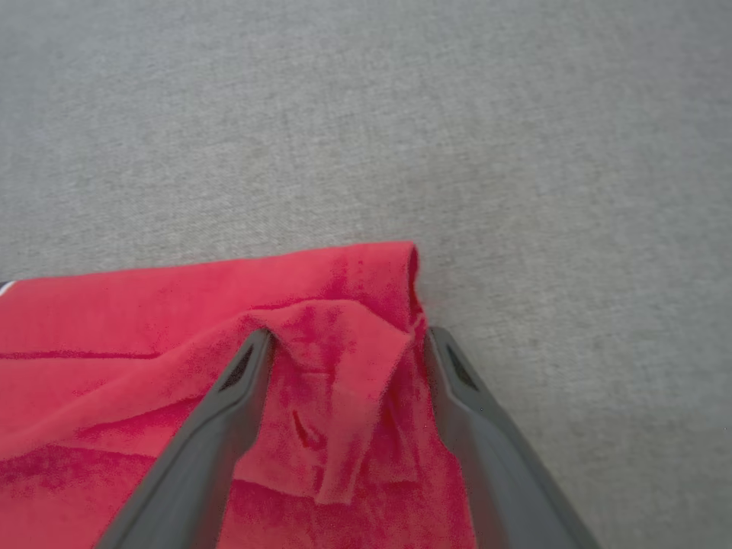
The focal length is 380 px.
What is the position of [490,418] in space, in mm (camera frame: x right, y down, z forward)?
(25, 29, 77)

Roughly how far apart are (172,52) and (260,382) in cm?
16.6

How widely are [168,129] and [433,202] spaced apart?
114 mm

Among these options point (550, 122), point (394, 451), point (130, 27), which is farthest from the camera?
point (130, 27)

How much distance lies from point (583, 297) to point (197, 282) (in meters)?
0.12

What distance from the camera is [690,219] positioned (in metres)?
0.12

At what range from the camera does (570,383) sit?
11.3cm

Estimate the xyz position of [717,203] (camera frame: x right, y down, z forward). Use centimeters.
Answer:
(11.4, -2.3, 12.5)

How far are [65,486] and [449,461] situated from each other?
117 millimetres

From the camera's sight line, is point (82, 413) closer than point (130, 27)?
Yes

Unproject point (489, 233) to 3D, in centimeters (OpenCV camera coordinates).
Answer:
(4.0, -1.3, 12.6)

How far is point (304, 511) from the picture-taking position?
0.10 meters

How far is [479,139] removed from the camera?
0.450 ft

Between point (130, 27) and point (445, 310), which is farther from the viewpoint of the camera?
point (130, 27)

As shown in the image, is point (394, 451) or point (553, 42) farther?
point (553, 42)

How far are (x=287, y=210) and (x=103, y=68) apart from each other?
13.1 cm

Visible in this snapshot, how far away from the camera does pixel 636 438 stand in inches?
4.25

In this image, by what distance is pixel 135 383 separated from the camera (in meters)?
0.10

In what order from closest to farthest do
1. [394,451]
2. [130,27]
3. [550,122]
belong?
[394,451] < [550,122] < [130,27]

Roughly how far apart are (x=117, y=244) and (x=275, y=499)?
0.11 metres

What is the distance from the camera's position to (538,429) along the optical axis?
11.0 centimetres

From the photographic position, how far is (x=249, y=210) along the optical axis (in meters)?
0.14

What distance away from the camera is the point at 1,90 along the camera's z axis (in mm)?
175
